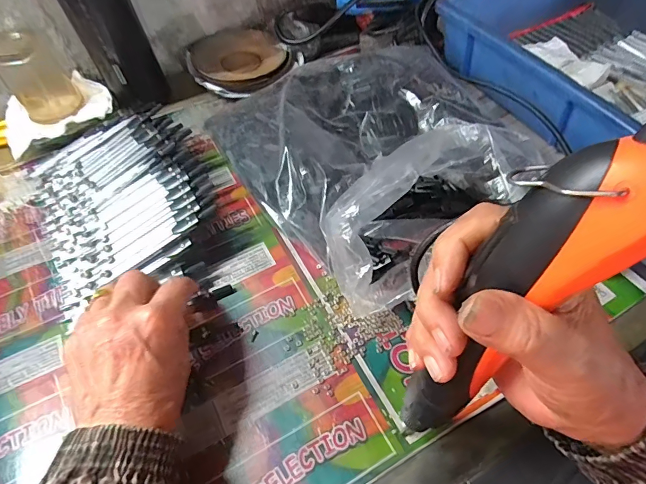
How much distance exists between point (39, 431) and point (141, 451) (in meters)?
0.131

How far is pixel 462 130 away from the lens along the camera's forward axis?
362 millimetres

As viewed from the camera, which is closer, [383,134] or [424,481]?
[424,481]

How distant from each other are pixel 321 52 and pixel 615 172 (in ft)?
1.781

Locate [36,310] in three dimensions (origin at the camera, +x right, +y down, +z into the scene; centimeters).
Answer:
(-24.2, 5.8, 37.2)

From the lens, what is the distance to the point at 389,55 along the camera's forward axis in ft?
1.493

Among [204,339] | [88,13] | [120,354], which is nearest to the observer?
[120,354]

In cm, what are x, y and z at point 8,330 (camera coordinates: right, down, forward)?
(-25.7, 7.3, 36.1)

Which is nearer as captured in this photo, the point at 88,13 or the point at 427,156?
the point at 427,156

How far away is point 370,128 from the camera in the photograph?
16.95 inches

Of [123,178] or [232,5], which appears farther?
[232,5]

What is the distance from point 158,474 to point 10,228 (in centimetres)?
32.5

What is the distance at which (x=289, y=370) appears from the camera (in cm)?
31.5

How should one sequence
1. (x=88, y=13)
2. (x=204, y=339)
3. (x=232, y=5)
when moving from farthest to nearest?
(x=232, y=5), (x=88, y=13), (x=204, y=339)

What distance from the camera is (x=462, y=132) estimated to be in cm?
36.2

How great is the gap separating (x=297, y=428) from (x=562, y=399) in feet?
0.601

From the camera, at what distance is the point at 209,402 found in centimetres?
30.7

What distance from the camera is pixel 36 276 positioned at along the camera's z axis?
39.1 cm

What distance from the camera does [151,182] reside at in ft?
1.293

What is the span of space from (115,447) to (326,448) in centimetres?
12.7

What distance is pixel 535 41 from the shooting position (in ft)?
1.806

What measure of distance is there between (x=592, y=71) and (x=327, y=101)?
12.97 inches

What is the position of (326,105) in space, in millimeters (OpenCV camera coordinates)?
(5, -141, 433)
